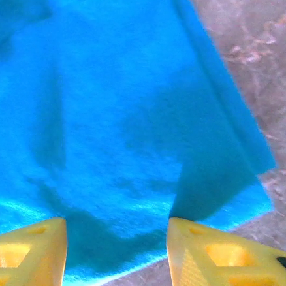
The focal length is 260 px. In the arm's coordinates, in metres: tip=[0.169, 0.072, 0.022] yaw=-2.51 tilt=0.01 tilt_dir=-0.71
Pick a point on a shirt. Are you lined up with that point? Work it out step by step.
Shirt: at (68, 110)
Going straight down, the gripper lands at: (117, 218)
Error right in the picture ≈ -0.017 m
Error up in the picture ≈ 0.043 m
Picture right, in the arm's axes = (cos(yaw), sin(yaw)) = (cos(-2.51), sin(-2.51)) = (-0.807, -0.590)
Picture up, in the arm's axes = (-sin(yaw), cos(yaw)) = (0.590, -0.807)
Move = error right * picture right + error up * picture up = -0.017 * (-0.807, -0.590) + 0.043 * (0.590, -0.807) = (0.039, -0.025) m
New position = tip + move = (0.169, 0.072) + (0.039, -0.025) = (0.208, 0.047) m
Distance to move = sqrt(0.039^2 + (-0.025)^2) = 0.046 m
Lined up (within 0.02 m)? 0.046 >= 0.02, so no
